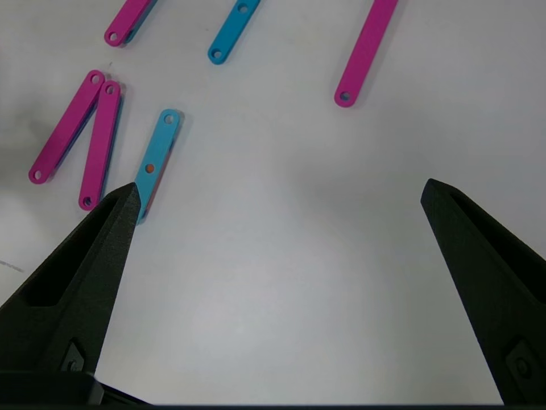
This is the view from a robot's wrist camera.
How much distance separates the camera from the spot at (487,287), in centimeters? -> 9.4
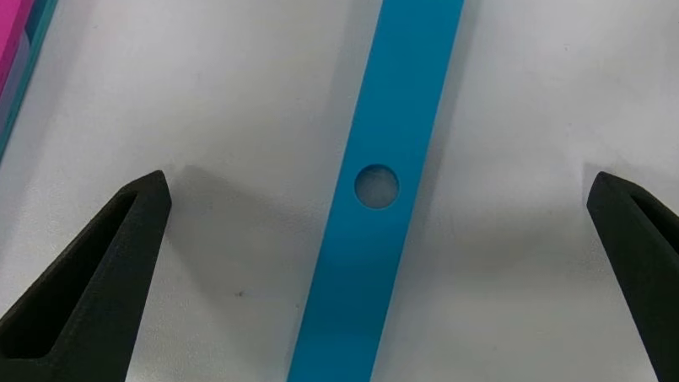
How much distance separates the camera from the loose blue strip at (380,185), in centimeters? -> 11.8
